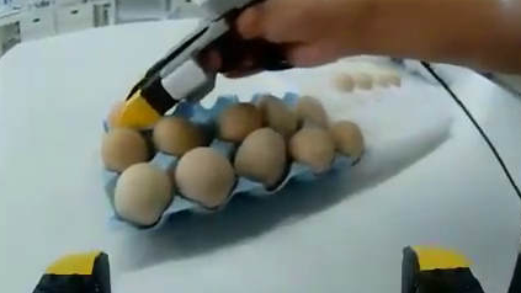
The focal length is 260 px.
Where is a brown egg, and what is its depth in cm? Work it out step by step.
Position in the image: (260, 158)
Edges: (254, 178), (273, 130)
Size in pixels = sqrt((273 - 254)^2 + (178 - 130)^2) = 52 px
True size ≈ 4.1 cm
Depth = focal length * true size / size in pixels = 260 * 4.1 / 52 = 20.5 cm
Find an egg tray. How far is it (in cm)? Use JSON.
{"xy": [244, 182], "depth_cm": 18.3}
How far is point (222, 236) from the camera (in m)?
0.183
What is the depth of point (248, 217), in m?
0.202
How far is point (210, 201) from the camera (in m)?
0.167
